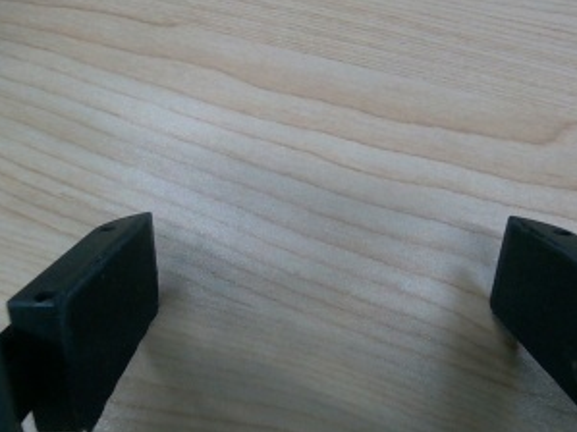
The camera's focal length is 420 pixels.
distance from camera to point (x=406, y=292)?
Approximately 0.102 metres.
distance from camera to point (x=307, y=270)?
Approximately 0.104 metres.
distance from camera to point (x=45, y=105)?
Approximately 0.130 metres.
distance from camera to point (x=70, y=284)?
Approximately 0.061 metres.
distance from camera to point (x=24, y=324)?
Approximately 0.058 metres.
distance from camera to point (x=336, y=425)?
Approximately 0.088 metres.
